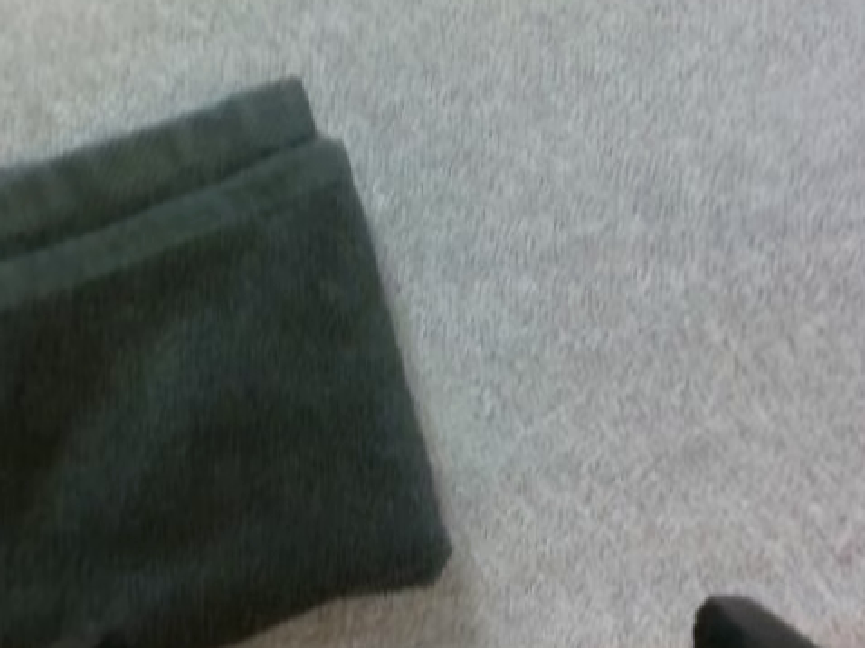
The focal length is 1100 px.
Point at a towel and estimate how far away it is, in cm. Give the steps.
Position in the image: (138, 324)
Edge pixels: (84, 149), (213, 647)
Size in pixels = √((213 - 84)² + (647 - 149)²) = 514 px
True size ≈ 15.3 cm
Depth = focal length · true size / size in pixels = 1100 · 15.3 / 514 = 32.7 cm
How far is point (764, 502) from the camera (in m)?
0.330
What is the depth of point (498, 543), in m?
0.333
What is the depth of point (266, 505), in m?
0.314
